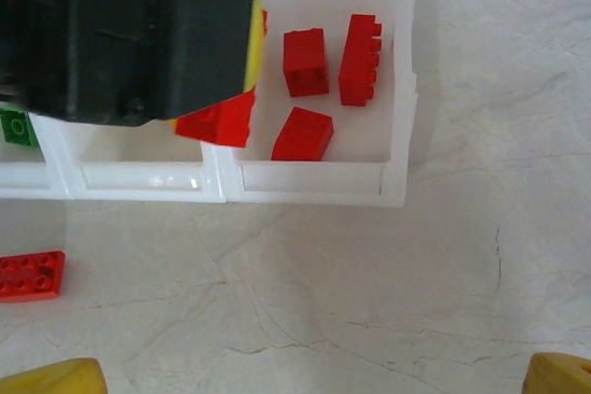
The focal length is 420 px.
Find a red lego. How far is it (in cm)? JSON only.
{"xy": [22, 278], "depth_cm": 30.3}
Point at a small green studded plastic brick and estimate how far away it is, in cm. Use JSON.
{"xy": [16, 124], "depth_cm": 36.1}
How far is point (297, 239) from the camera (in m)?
0.30
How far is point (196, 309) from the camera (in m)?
0.29
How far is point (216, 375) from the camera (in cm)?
27.6
